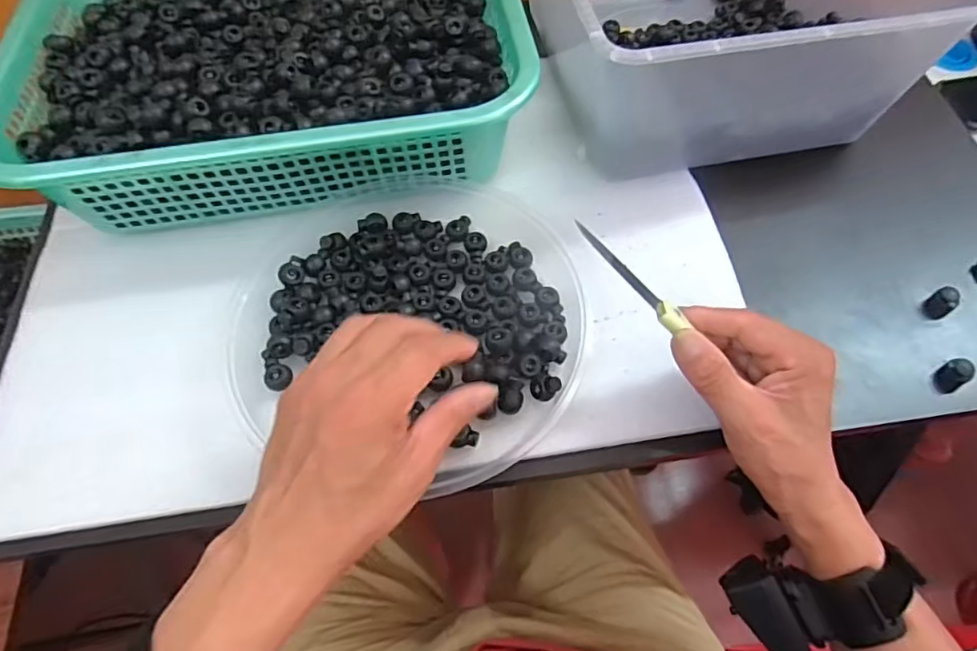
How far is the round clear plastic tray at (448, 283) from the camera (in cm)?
41.9
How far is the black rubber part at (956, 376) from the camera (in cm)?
41.0
